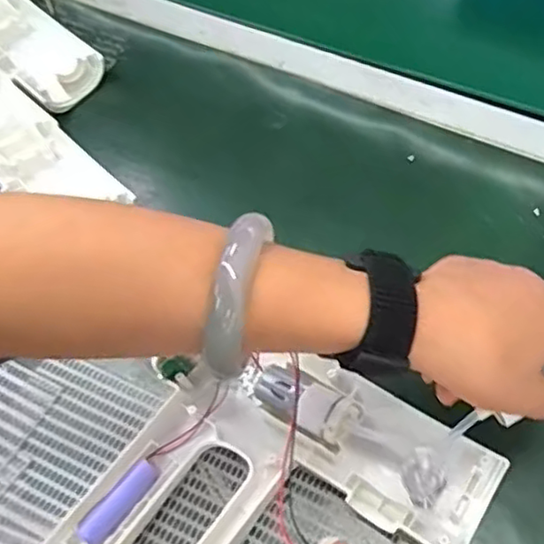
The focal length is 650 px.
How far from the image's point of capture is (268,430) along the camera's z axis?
1.398 ft

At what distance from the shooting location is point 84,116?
1.974 feet

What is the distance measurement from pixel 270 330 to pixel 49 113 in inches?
14.91

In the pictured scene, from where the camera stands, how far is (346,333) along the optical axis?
26.9 cm

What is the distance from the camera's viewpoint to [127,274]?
0.256 m

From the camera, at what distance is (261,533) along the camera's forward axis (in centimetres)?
39.4

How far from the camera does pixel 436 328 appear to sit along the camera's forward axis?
271mm

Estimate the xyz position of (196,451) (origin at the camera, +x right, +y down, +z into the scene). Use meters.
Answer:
(-0.040, 0.105, 0.406)

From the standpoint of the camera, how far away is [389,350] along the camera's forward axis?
26.5 cm

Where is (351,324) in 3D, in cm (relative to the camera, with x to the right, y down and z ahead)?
(3.4, 2.1, 26.7)

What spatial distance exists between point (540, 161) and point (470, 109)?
0.245 feet

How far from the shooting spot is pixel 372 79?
536 mm

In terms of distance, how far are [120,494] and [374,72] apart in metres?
0.369

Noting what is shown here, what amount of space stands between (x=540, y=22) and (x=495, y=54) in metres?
0.060

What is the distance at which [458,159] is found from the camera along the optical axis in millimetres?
479

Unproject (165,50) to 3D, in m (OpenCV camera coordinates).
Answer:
(-0.090, -0.197, 0.586)

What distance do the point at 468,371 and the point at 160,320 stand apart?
0.429ft
